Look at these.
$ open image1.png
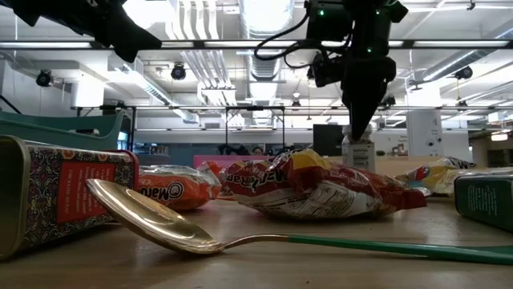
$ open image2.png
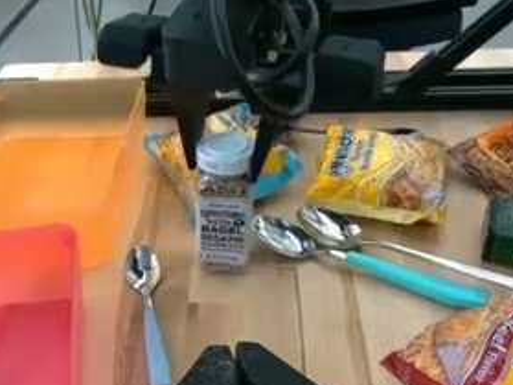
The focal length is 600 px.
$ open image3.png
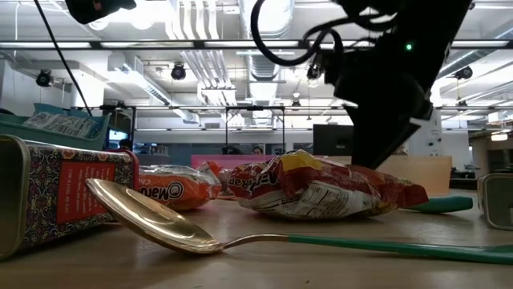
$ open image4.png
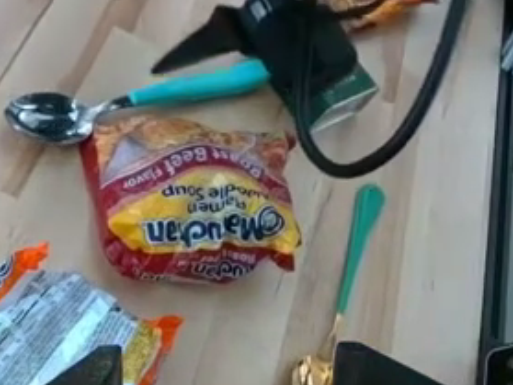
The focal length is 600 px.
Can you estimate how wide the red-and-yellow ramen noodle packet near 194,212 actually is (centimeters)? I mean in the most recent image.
11.7 centimeters
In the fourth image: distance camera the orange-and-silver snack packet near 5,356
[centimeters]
27.0 centimeters
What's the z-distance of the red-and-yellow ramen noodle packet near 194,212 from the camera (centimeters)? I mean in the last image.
32.8 centimeters
